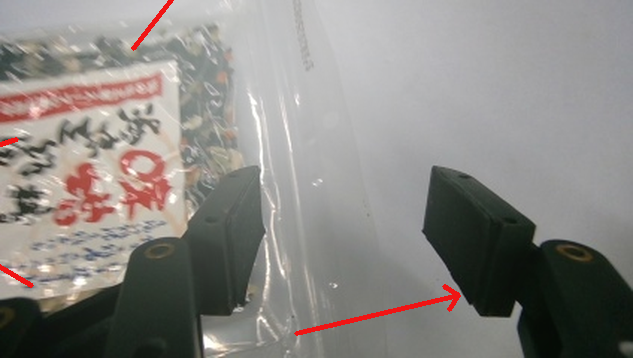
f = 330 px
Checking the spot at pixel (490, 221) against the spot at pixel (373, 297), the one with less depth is the spot at pixel (490, 221).
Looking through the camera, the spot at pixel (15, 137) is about 5.3 in away.
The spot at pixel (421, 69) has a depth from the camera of 6.8 in.
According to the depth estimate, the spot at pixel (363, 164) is 6.2 in from the camera.
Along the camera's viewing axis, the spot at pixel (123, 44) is 6.1 in out.
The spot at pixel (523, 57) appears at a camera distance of 6.8 in.
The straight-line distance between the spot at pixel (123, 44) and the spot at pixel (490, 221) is 6.8 in.
